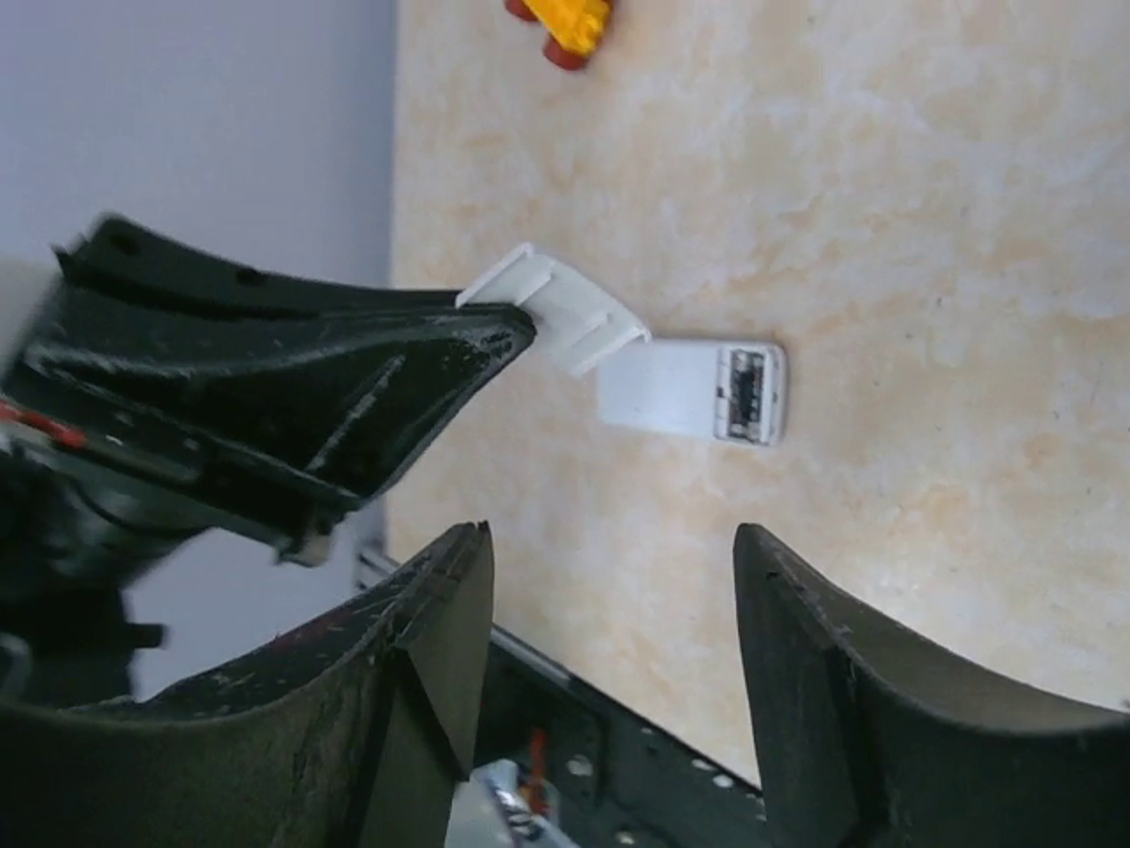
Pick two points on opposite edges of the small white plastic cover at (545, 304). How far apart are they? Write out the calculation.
Real size ≈ 4.4 cm
Edge pixels: (489, 270), (617, 348)
Apparent size = √((617 − 489)² + (348 − 270)²) = 150 px
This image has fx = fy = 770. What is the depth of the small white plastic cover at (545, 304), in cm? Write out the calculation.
Depth = focal length × real size ÷ apparent size = 770 × 4.4 ÷ 150 = 22.6 cm
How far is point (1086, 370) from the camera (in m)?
0.286
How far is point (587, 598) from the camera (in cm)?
51.9
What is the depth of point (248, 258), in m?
0.689
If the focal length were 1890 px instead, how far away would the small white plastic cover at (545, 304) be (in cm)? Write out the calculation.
Depth = focal length × real size ÷ apparent size = 1890 × 4.4 ÷ 150 = 55.4 cm
